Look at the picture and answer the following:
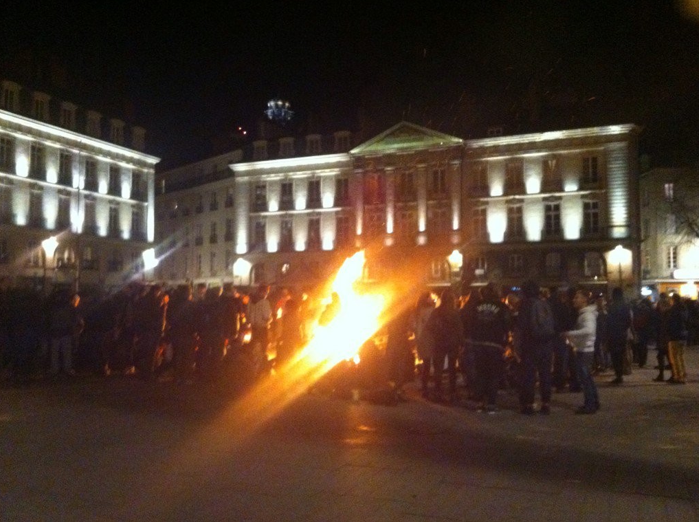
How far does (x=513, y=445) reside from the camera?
8.86 meters

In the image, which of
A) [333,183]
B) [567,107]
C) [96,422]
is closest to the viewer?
[96,422]

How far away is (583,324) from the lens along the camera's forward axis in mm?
11112

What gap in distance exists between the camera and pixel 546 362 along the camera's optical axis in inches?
436

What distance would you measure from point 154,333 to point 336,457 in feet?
27.1

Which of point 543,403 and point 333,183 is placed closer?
point 543,403

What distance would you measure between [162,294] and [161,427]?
18.9ft

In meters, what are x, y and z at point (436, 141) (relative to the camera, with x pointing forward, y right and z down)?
(58.47, 6.94, -9.59)

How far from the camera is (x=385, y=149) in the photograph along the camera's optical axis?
60372 millimetres

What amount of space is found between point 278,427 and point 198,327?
17.5 feet

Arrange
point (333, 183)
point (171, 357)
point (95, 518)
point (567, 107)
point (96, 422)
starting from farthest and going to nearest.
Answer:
1. point (333, 183)
2. point (567, 107)
3. point (171, 357)
4. point (96, 422)
5. point (95, 518)

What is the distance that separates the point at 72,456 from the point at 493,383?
6232 mm

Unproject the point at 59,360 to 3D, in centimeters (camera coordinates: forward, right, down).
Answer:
(1496, -595, 204)

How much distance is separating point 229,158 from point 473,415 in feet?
197

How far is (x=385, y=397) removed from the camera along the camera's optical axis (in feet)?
40.2

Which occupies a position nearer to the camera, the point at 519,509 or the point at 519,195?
the point at 519,509

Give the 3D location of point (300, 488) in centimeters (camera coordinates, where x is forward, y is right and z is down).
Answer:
(670, -45, 209)

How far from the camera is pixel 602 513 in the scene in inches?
238

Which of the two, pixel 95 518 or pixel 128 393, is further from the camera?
pixel 128 393

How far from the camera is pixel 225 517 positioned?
5864mm

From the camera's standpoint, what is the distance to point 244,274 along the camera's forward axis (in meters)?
65.2

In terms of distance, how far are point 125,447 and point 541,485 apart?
15.3ft

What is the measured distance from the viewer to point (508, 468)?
7.60 meters
